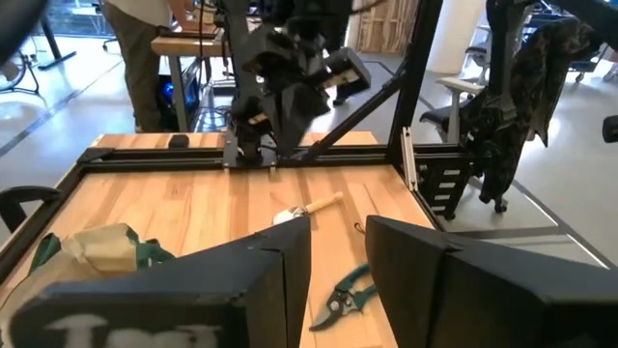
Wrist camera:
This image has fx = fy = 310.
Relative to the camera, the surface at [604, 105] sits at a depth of 154 in.
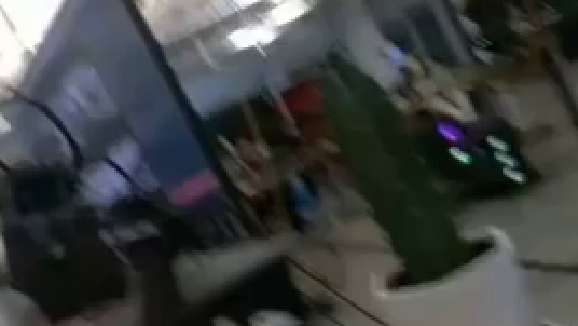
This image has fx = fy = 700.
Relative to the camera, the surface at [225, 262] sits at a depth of 51 in.
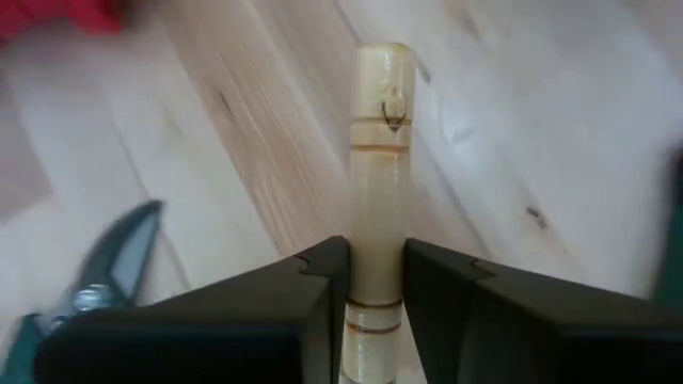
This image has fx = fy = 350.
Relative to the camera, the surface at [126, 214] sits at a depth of 6 in.
